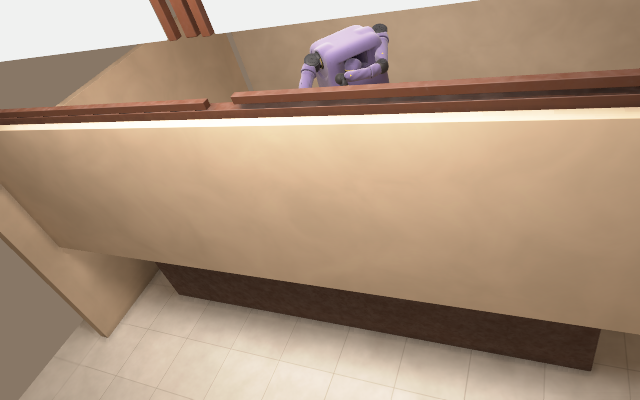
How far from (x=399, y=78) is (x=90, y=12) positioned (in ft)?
11.064

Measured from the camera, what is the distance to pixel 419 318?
8.969ft

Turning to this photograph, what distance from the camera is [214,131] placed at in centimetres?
180.2

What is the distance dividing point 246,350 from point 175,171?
5.354 feet

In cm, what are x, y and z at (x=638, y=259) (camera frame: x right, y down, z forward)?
(105.2, 19.7, 150.0)

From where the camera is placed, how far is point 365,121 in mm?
1518

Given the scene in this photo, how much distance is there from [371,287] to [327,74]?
1.477m

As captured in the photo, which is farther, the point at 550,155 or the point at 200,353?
the point at 200,353

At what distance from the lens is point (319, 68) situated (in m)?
2.982

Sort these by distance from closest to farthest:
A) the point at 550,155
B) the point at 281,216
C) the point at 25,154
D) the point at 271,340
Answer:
the point at 550,155 < the point at 281,216 < the point at 25,154 < the point at 271,340

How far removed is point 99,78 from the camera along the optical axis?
341.9 cm

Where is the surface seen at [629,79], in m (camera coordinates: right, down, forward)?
(0.805, -0.313, 1.180)

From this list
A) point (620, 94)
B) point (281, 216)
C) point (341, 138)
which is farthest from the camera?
point (281, 216)

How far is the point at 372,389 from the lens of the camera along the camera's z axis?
2747 millimetres

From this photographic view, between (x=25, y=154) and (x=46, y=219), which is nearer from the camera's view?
(x=25, y=154)

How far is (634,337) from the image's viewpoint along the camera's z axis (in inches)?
101.44

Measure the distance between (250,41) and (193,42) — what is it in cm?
77.8

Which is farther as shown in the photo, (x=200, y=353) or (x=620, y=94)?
(x=200, y=353)

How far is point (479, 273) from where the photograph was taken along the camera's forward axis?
182.5 cm

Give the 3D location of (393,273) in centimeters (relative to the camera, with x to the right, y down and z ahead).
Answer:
(32.8, 32.8, 202.8)

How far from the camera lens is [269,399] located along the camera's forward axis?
2872mm

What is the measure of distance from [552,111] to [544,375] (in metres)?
1.860

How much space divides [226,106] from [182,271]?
2.000 m
